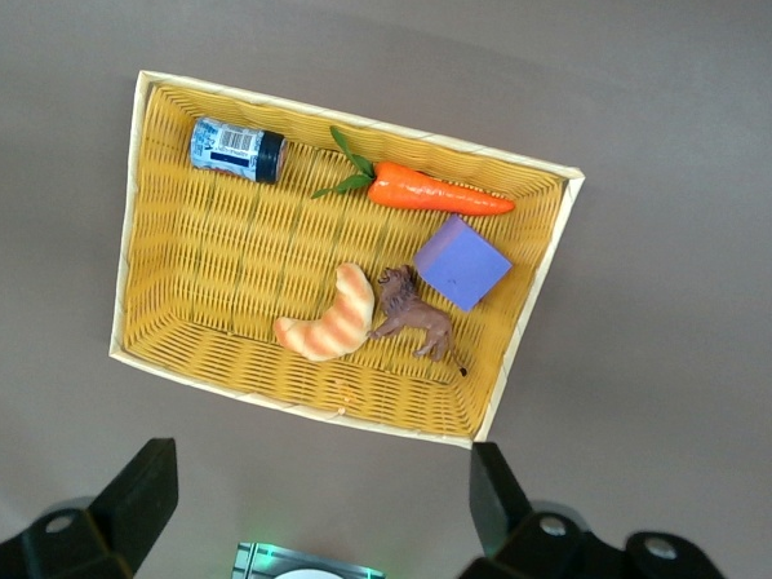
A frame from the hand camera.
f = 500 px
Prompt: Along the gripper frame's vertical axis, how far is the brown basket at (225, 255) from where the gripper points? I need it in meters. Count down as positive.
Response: -0.034

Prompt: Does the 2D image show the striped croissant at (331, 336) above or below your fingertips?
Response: above

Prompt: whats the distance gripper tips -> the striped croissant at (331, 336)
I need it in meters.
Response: 0.341

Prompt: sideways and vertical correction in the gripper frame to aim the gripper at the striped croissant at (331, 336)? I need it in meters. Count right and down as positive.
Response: [-0.017, 0.046]

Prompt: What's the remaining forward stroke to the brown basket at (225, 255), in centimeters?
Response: 36.5

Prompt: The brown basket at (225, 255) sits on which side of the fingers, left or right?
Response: left

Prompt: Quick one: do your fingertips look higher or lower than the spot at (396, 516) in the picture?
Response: higher

